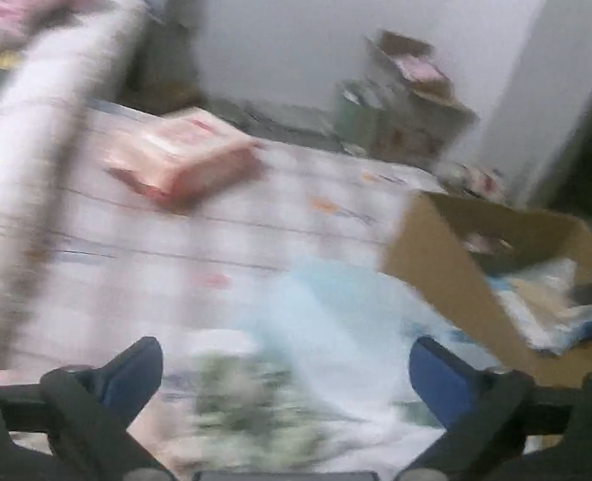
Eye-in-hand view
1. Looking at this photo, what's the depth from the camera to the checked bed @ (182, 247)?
463 mm.
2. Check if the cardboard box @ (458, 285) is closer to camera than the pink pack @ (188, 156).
yes
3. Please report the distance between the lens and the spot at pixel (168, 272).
It's about 429 mm away.
